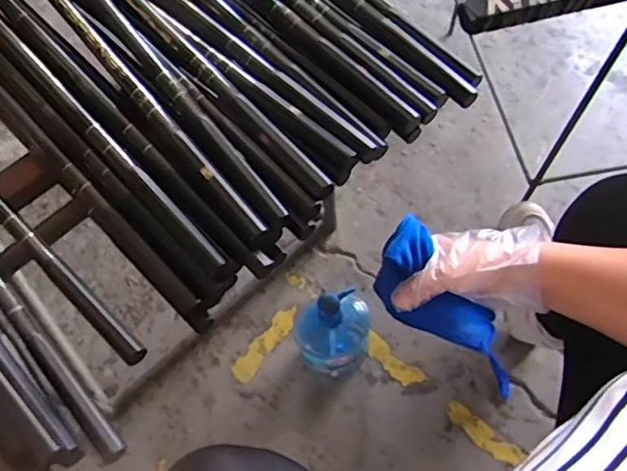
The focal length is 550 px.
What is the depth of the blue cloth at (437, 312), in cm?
49.1
